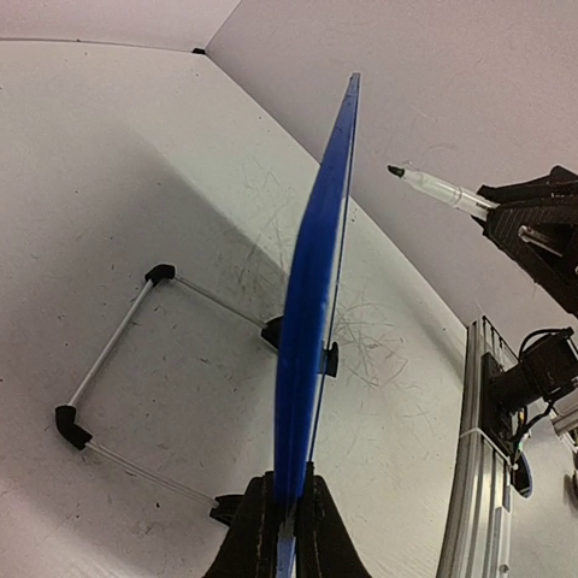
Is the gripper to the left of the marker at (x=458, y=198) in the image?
yes
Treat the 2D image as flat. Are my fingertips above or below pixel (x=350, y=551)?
above
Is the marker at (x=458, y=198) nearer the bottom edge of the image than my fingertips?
no
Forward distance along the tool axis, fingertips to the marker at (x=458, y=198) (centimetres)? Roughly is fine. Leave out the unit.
11
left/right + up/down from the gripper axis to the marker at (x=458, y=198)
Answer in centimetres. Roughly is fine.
7 to the right; 5 up
